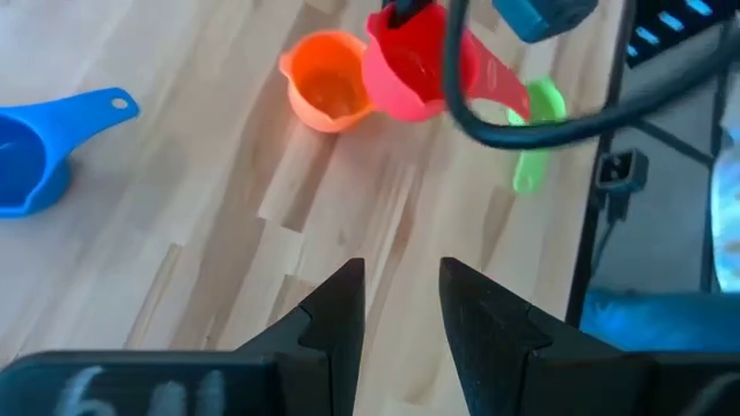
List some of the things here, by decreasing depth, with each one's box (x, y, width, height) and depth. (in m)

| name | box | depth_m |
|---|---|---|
| green measuring spoon | [508, 77, 59, 116] | 0.441 |
| orange measuring cup | [279, 31, 94, 102] | 0.382 |
| blue measuring cup | [0, 88, 139, 129] | 0.294 |
| orange measuring cup | [362, 3, 168, 118] | 0.273 |

